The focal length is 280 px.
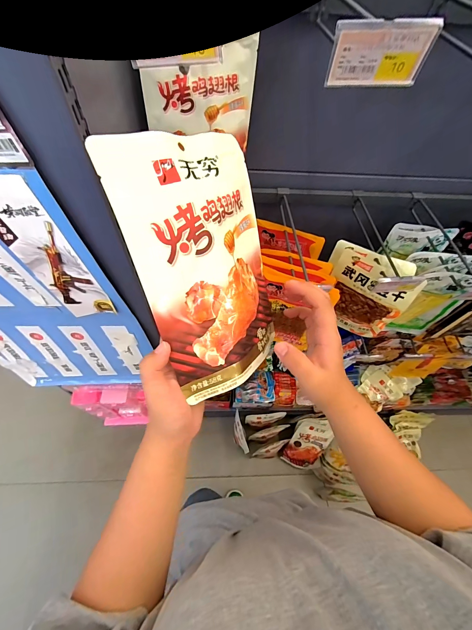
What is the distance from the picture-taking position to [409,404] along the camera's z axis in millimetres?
1187

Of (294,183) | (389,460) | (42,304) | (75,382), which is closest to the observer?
(389,460)

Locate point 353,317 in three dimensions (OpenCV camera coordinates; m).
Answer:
(0.290, 0.007, 0.691)

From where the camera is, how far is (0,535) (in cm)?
110.3

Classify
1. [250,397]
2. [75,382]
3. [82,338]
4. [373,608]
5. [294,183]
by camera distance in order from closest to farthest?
1. [373,608]
2. [82,338]
3. [294,183]
4. [75,382]
5. [250,397]

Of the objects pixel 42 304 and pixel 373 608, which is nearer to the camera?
pixel 373 608

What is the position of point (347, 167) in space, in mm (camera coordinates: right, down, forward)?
(249, -329, 624)

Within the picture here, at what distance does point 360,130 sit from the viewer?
561 mm

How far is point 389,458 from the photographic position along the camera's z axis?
1.008 feet

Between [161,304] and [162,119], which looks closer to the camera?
[161,304]

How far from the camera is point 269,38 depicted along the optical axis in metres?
0.447

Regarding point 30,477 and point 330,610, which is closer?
point 330,610

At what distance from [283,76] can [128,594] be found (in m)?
0.725

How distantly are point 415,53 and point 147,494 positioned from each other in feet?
1.497

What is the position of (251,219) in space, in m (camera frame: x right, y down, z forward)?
(0.019, -0.111, 0.323)

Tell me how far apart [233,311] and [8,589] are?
1.564 meters

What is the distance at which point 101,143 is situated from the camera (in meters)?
0.209

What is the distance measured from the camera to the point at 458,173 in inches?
24.80

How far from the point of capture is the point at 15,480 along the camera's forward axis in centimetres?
117.0

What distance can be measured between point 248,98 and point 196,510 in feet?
2.241

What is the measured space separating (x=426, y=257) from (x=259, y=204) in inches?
15.53

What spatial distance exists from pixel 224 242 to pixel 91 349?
47.8 centimetres

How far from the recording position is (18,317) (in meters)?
0.534
